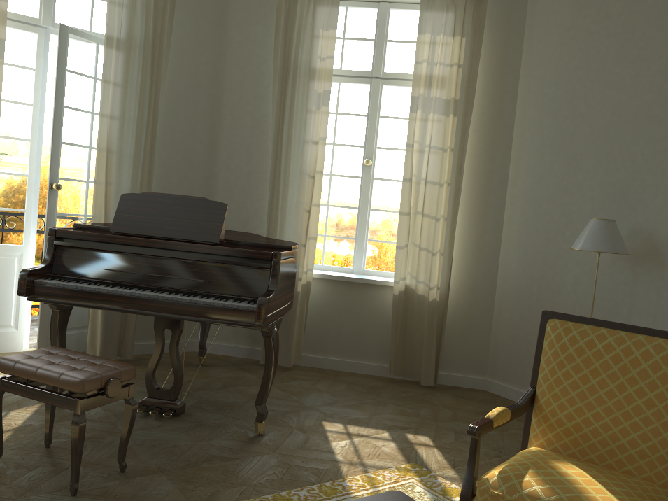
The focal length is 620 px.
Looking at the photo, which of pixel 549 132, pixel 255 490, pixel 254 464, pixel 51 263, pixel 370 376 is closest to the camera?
pixel 255 490

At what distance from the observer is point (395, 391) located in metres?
5.12

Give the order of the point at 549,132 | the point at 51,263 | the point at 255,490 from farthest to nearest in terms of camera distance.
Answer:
the point at 549,132 > the point at 51,263 > the point at 255,490

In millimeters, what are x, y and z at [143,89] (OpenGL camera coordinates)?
(-1574, 1334, -5140)

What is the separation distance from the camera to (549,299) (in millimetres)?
4952

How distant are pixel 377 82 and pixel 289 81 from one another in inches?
33.7

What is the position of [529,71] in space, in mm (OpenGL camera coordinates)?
(1641, 1503, -5195)

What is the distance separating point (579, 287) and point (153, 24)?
13.3 ft

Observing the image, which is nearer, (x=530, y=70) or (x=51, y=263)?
(x=51, y=263)

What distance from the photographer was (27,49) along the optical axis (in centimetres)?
506

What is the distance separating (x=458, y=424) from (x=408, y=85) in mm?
3056

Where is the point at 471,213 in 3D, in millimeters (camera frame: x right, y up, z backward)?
(1195, 320, -5391)

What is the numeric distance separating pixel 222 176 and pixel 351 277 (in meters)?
1.52

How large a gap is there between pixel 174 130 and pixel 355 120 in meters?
1.66

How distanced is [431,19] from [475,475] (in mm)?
4073

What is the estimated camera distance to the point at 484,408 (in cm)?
486

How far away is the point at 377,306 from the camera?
556 centimetres

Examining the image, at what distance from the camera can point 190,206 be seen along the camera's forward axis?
390cm

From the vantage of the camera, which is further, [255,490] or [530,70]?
[530,70]

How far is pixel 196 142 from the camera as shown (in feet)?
18.5

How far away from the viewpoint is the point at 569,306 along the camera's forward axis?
4.81 m

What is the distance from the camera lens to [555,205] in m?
4.95
